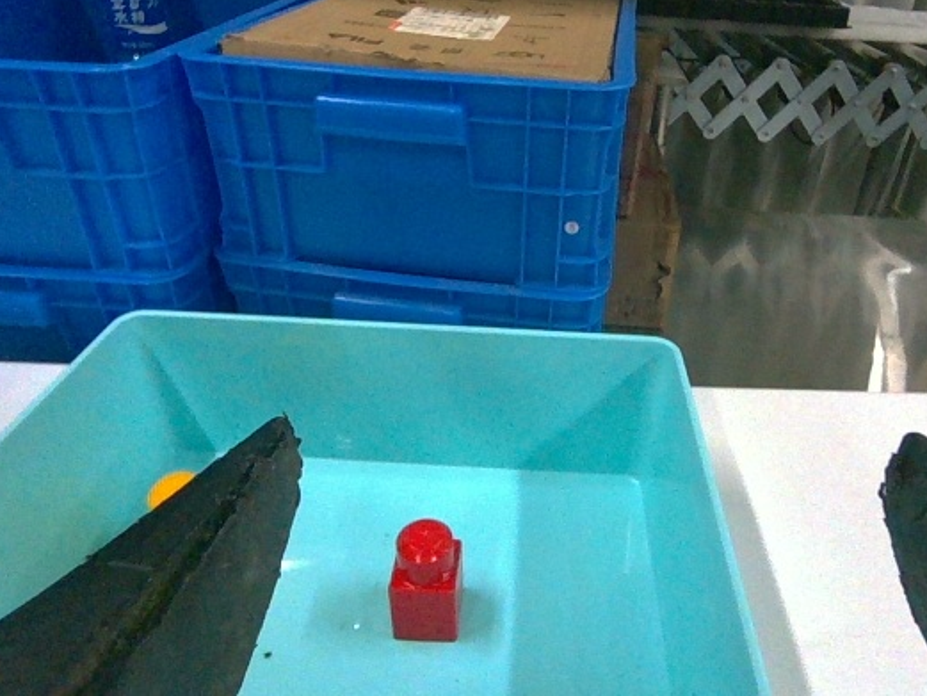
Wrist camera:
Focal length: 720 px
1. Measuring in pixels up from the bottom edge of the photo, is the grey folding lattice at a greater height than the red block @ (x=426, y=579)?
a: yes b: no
a: yes
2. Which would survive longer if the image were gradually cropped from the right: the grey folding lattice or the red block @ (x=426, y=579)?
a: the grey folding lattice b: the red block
b: the red block
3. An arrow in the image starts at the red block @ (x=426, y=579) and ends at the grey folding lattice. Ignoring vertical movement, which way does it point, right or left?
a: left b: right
b: right
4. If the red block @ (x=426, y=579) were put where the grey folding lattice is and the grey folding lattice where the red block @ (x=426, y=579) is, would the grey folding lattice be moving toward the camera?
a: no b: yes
b: yes
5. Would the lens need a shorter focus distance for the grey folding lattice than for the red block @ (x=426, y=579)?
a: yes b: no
b: no
